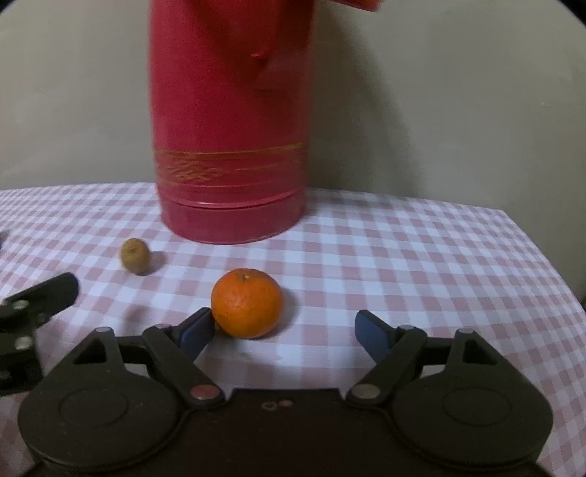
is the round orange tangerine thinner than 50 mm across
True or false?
True.

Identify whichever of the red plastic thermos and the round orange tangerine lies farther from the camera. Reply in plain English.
Between the red plastic thermos and the round orange tangerine, the one lying at greater depth is the red plastic thermos.

